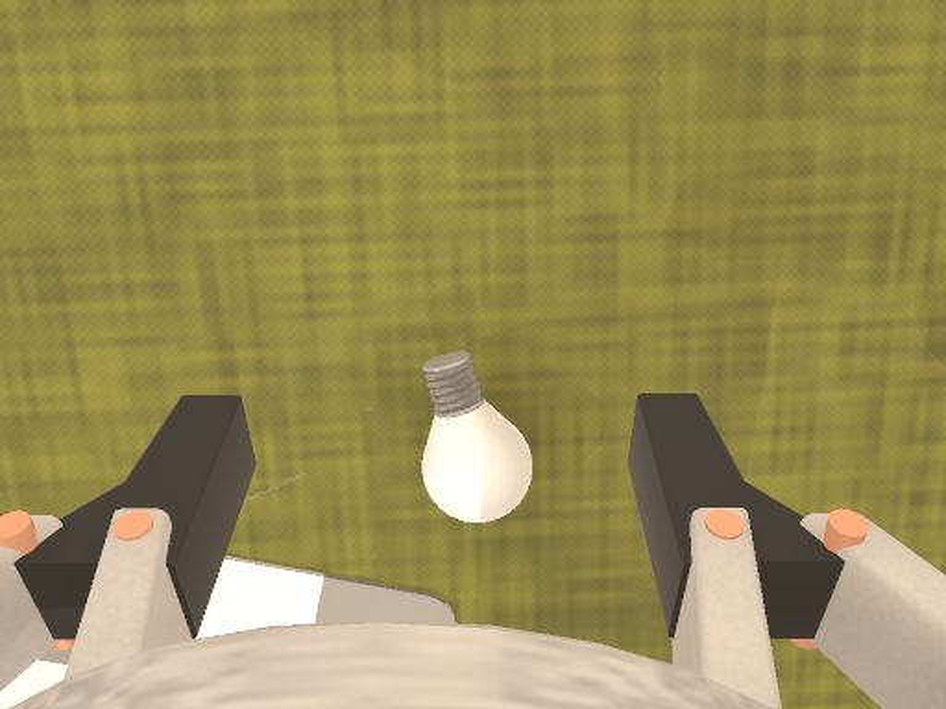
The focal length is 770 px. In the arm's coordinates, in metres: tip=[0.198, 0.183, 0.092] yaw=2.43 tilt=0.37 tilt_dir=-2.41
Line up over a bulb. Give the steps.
Bulb: at (472, 447)
Going straight down, the gripper lands at: (439, 317)
Offset right in the picture ≈ 0.008 m
Offset up in the picture ≈ -0.029 m
Picture right, in the arm's axes = (cos(yaw), sin(yaw)) = (cos(2.43), sin(2.43)) = (-0.757, 0.653)
Picture up, in the arm's axes = (-sin(yaw), cos(yaw)) = (-0.653, -0.757)
Move = offset right · picture right + offset up · picture up = 0.008 · (-0.757, 0.653) + (-0.029) · (-0.653, -0.757) = (0.013, 0.027) m
New position = tip + move = (0.198, 0.183) + (0.013, 0.027) = (0.211, 0.210) m
Length of the move = √(0.013² + 0.027²) = 0.030 m
Lined up before moving (within 0.02 m)? 0.030 ≥ 0.02, so no
